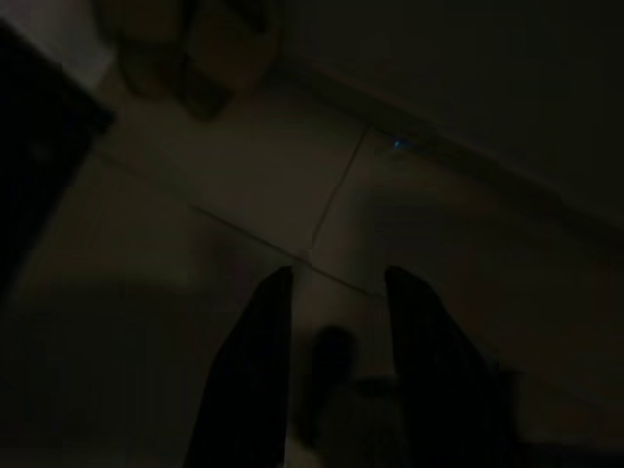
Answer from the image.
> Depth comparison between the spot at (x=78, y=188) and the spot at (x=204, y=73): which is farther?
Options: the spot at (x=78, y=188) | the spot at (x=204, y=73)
the spot at (x=78, y=188)
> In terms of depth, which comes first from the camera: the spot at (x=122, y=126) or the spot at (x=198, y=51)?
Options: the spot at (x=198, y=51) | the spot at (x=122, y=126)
the spot at (x=198, y=51)
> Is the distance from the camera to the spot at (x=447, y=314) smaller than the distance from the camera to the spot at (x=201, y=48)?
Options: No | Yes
Yes
